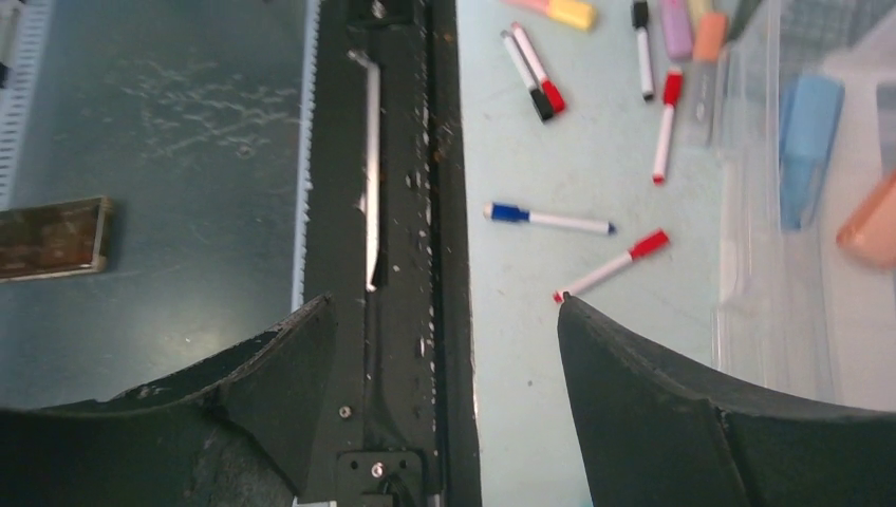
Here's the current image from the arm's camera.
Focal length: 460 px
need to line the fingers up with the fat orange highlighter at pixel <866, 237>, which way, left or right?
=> Should be right.
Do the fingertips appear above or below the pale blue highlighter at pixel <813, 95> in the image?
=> In the image, the fingertips are below the pale blue highlighter at pixel <813, 95>.
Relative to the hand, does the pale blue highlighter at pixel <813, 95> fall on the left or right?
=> Right, judging by the image.
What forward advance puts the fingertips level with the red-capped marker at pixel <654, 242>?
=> The red-capped marker at pixel <654, 242> is 15.8 centimeters ahead.
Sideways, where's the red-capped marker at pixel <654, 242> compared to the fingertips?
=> Probably 16.7 centimeters right.
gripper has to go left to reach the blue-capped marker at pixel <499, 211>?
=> no
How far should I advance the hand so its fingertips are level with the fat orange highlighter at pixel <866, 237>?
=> About 6.0 centimeters, forward only.
